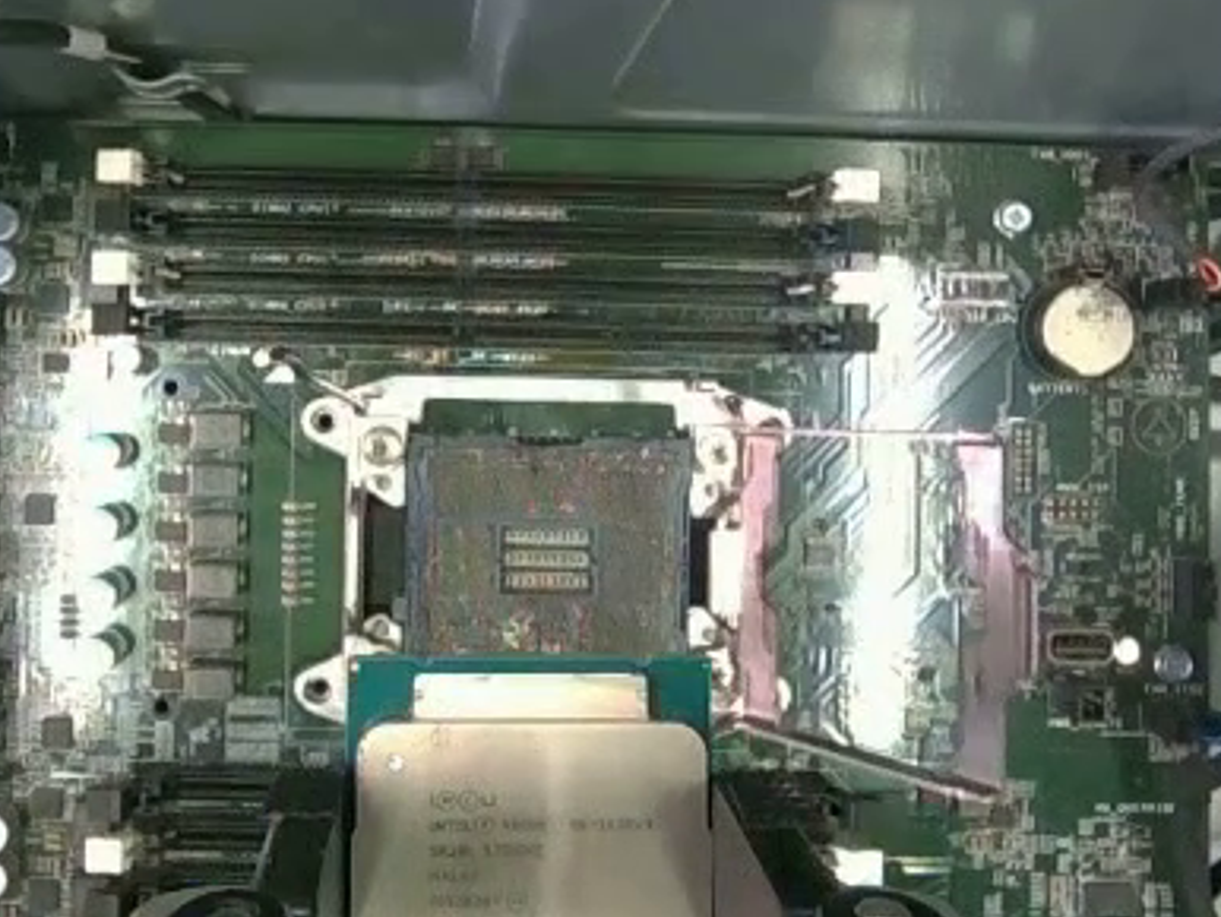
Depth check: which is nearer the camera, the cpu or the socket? The cpu.
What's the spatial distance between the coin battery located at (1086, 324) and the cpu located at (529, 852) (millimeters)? 183 mm.
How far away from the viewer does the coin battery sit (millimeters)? 263 mm.
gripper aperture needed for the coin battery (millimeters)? 23 mm.
